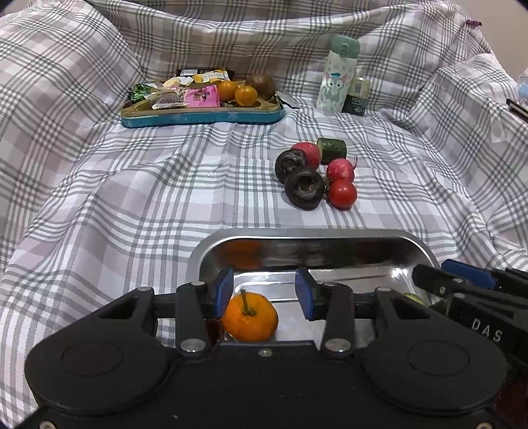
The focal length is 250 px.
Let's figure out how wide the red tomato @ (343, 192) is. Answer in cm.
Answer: Around 3.3 cm, I'd say.
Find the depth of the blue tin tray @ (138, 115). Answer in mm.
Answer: Somewhere near 356 mm.
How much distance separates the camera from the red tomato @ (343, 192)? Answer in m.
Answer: The depth is 0.264 m.
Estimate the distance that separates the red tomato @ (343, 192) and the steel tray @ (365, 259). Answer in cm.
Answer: Around 7.8 cm.
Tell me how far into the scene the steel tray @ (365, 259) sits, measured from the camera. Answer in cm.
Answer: It's roughly 24.1 cm from the lens.
